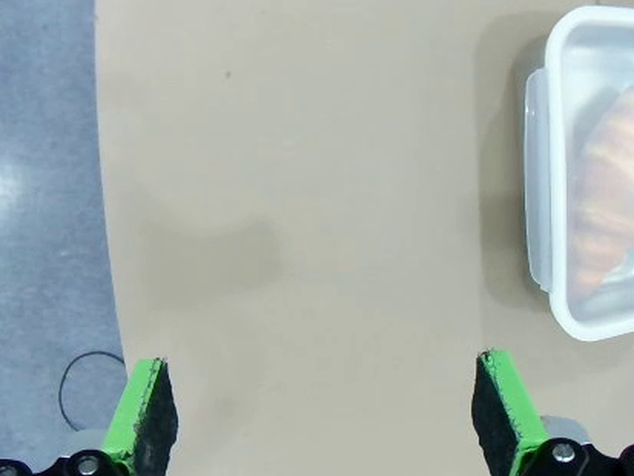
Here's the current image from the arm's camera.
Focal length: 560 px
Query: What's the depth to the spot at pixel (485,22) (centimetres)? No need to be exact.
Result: 32
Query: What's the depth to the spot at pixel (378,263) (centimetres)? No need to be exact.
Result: 34
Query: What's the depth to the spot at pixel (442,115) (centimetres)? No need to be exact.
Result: 32
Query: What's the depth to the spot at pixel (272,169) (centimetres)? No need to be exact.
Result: 32
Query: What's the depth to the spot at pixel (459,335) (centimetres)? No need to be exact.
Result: 36
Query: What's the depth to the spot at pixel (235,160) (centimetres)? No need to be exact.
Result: 31
